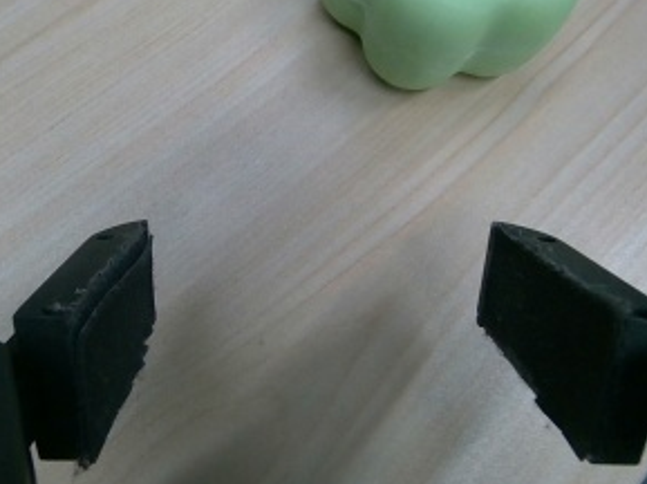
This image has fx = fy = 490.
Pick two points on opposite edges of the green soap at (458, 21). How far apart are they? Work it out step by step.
Real size ≈ 5.6 cm
Edge pixels: (339, 21), (563, 21)
Size in the image = 563 - 339 = 224 px
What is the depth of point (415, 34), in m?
0.114
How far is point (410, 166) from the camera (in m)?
0.134
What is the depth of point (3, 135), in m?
0.133
